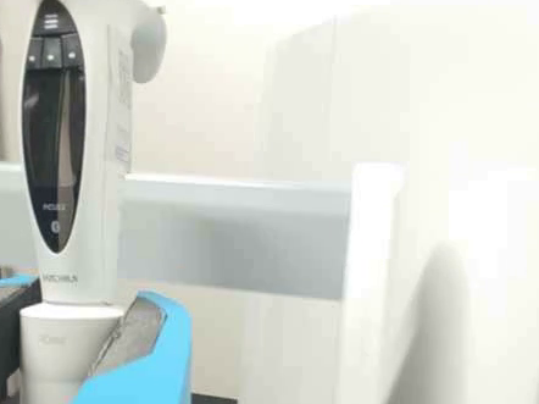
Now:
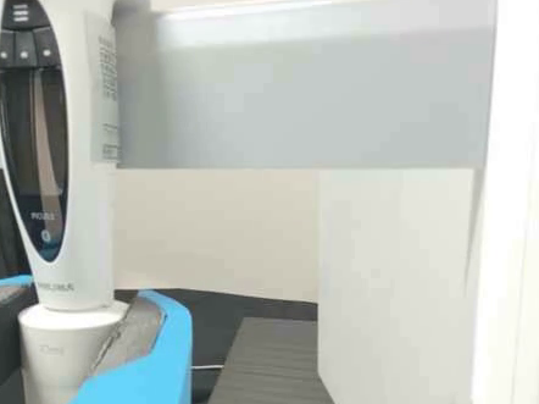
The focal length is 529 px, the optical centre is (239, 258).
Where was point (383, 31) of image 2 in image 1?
[284, 208]
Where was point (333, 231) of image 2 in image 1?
[254, 331]
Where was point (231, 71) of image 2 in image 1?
[186, 219]
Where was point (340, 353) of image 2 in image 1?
out of view
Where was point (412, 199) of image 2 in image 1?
[313, 311]
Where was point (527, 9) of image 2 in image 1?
[365, 209]
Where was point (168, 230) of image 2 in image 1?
hidden
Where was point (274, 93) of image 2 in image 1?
[214, 236]
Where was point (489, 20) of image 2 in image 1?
[345, 211]
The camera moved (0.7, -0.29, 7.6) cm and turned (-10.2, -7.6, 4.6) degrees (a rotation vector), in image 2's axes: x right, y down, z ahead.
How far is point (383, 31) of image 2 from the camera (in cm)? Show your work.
In image 1: (284, 208)
Lens distortion: small
Corrected for the turn = (284, 208) rotated by (10.2, 7.6, -4.6) degrees = (351, 102)
Disparity in y = 102 - 31 = 71 px
Pixels from centre = 102 - 258 = -156 px
Depth = (focal length * move down - pixels from centre * move ahead) / disparity = (529 * (-0.29) - (-156) * 7.6) / 71 = (-153.41 - (-1185.6)) / 71 = 1032.19 / 71 = 14.5 cm
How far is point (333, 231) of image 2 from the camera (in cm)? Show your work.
In image 1: (254, 331)
Lens distortion: small
Corrected for the turn = (254, 331) rotated by (10.2, 7.6, -4.6) degrees = (327, 232)
Disparity in x = 327 - 333 = -6 px, too small to triangulate
Estimated depth ≈ 45.0 cm
